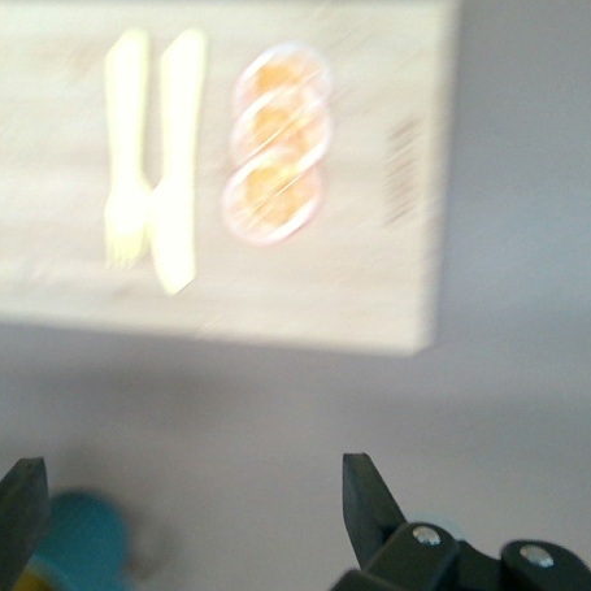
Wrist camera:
In the camera's picture, would you move the gripper up or down to point at the cutting board at pixel <348, 285>?
Answer:
up
On which side, left or right, of the fingers is the cutting board at pixel <348, 285>?
Answer:
right
What's the depth to the cutting board at pixel <348, 285> (millimeters)?
Answer:
344
